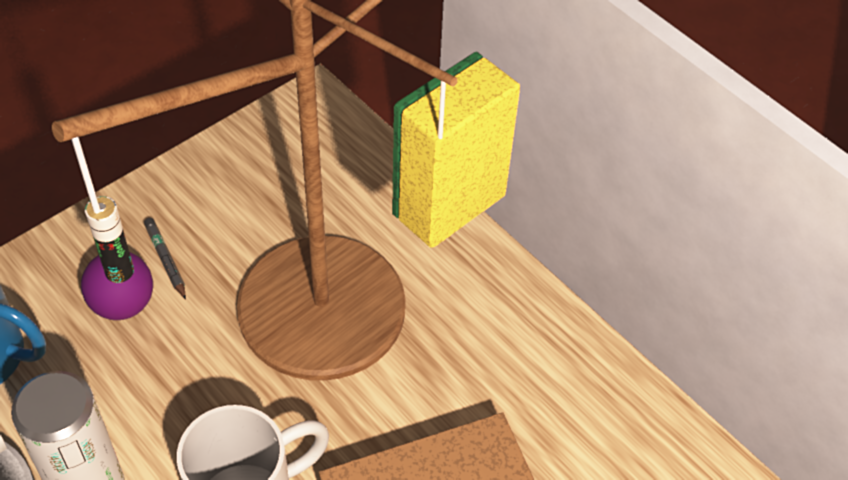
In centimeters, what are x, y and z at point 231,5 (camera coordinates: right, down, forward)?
(-36.8, -44.8, 233.7)

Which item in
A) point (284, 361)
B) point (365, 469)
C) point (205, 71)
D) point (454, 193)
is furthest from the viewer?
point (205, 71)

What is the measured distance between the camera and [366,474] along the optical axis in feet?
2.869

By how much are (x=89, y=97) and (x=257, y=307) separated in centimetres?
131.6

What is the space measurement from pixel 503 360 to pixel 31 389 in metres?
0.369

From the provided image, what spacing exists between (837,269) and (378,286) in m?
0.381

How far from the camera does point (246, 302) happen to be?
99.5 centimetres

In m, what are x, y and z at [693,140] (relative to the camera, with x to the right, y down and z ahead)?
(0.236, -0.087, 1.073)

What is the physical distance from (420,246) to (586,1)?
265 millimetres

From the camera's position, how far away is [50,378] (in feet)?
2.662

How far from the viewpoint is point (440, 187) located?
2.429ft

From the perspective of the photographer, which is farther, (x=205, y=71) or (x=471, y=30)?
(x=205, y=71)

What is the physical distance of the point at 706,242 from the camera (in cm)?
113.7

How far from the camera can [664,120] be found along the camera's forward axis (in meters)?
1.090

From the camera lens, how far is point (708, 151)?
1.065m

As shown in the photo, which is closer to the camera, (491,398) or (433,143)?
(433,143)

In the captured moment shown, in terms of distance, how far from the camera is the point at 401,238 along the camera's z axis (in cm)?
105.5
